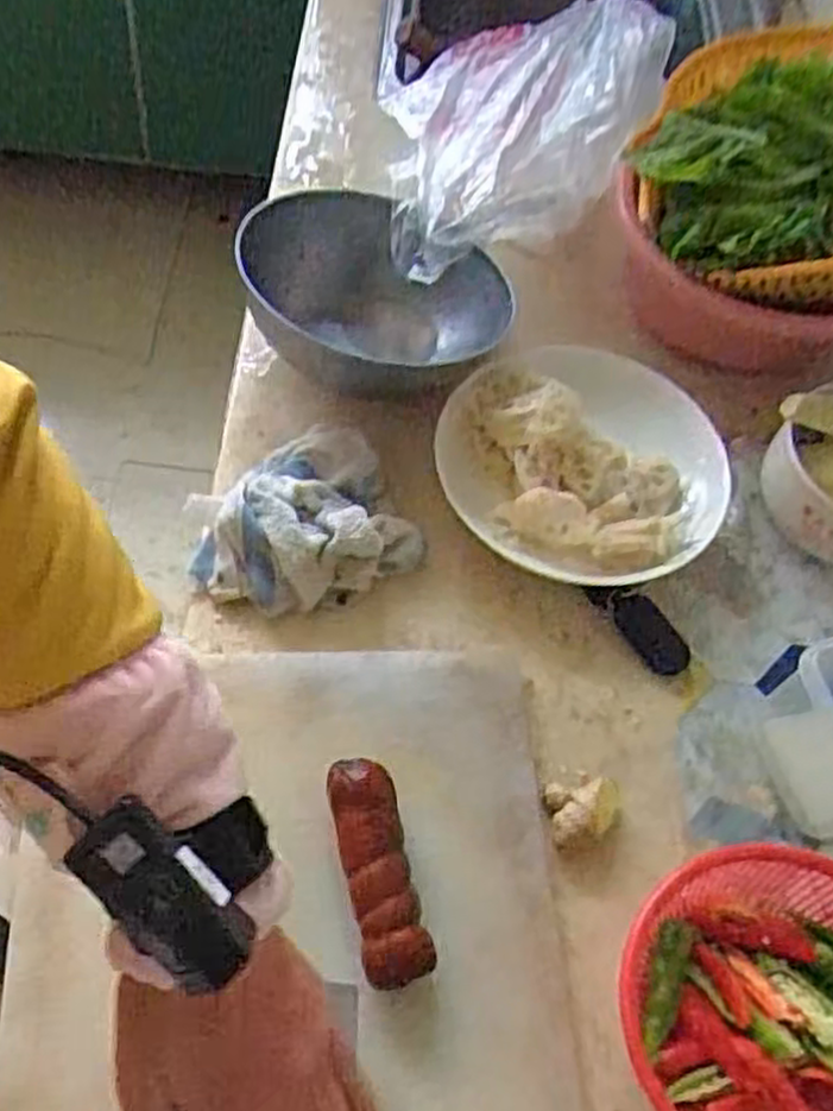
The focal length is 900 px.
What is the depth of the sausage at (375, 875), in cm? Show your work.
Opposite edges: (353, 758), (404, 987)
Physical size: about 12.9 cm
Size in the image = sqrt((404 - 353)^2 + (987 - 758)^2) = 235 px
Distance from the camera = focal length * physical size / size in the image = 900 * 12.9 / 235 = 49.4 cm
